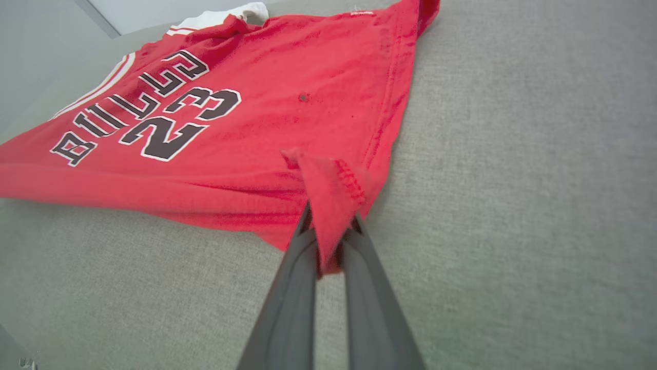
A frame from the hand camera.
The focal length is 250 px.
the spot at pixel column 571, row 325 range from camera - 105 millimeters
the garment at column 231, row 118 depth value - 204 millimeters
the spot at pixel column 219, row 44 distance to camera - 269 millimeters
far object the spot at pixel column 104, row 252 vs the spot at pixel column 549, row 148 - The spot at pixel column 104, row 252
